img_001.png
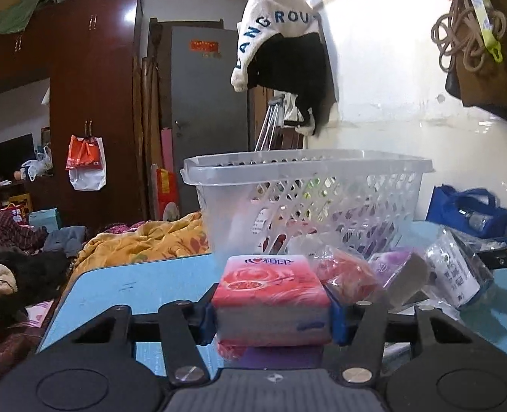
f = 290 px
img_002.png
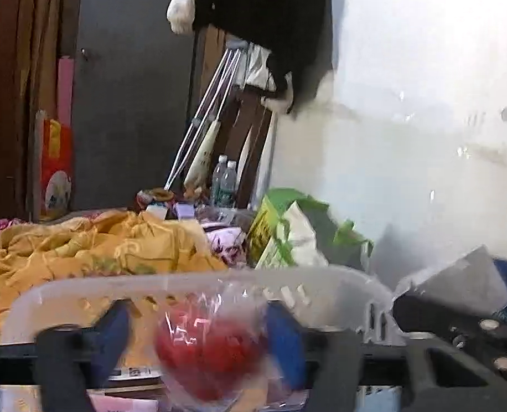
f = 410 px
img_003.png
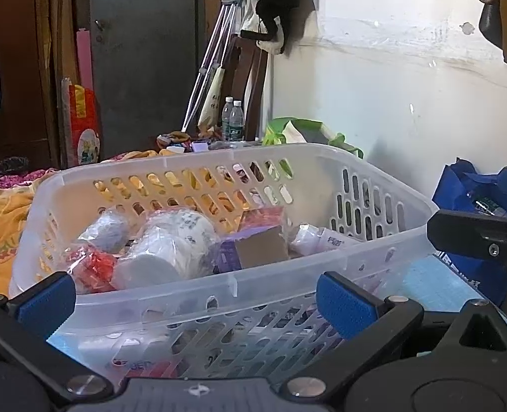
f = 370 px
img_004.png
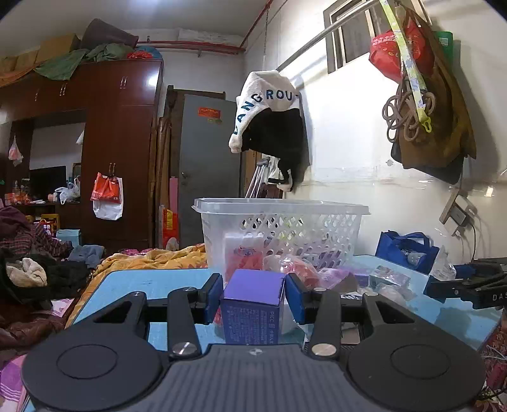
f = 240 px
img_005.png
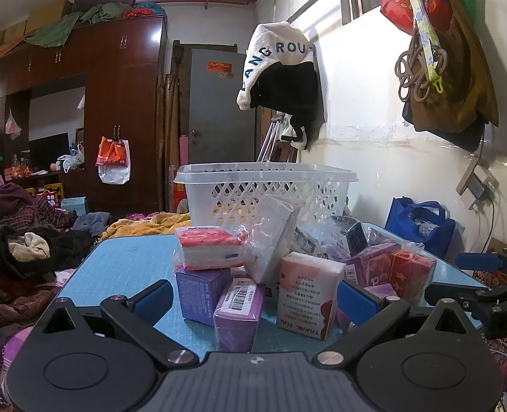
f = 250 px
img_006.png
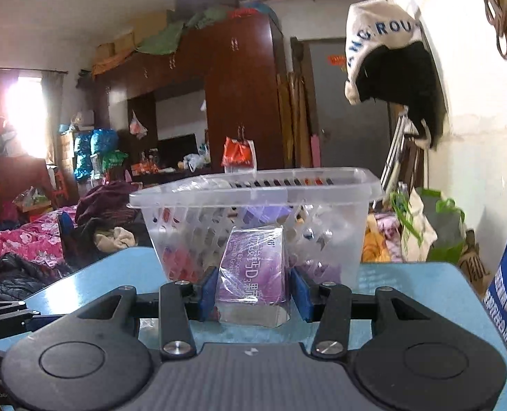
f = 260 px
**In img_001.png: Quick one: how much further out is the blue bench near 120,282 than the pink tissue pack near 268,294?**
19.1 cm behind.

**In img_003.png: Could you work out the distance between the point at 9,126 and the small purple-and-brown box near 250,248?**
approx 227.3 cm

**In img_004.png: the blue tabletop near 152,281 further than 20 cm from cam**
Yes.

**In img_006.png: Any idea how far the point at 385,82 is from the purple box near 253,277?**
Just about 127.6 cm.

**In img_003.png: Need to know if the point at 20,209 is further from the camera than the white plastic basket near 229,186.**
Yes.

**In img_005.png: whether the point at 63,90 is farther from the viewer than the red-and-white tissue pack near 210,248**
Yes.

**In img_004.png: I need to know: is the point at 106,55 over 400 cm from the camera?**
No.

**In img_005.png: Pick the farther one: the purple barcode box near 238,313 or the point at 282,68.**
The point at 282,68.

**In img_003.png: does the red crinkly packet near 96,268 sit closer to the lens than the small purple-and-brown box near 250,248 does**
Yes.

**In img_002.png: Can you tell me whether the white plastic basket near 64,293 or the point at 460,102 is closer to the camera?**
I'd say the white plastic basket near 64,293.

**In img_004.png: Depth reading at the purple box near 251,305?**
Around 12.2 cm.

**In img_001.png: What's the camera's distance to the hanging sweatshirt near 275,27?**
121.2 cm from the camera.

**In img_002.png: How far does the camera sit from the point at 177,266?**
It's 102.3 cm away.

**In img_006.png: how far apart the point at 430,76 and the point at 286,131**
About 165.8 cm apart.

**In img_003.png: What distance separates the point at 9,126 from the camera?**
189.7 cm, roughly.

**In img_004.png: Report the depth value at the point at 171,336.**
Its depth is about 6.6 cm.

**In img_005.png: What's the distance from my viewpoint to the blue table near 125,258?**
It's about 36.3 cm away.

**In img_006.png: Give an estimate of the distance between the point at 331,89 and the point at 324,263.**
Roughly 260.5 cm in a straight line.

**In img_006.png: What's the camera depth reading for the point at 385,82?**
The camera is 103.2 cm from the point at 385,82.

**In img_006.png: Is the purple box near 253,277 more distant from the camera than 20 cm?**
No.

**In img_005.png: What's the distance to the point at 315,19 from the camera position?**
It's about 132.1 cm away.

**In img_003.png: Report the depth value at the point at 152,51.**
It's 237.4 cm away.

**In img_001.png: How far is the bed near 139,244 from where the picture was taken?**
About 107.4 cm from the camera.

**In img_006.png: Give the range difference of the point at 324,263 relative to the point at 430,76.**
My estimate is -69.3 cm.

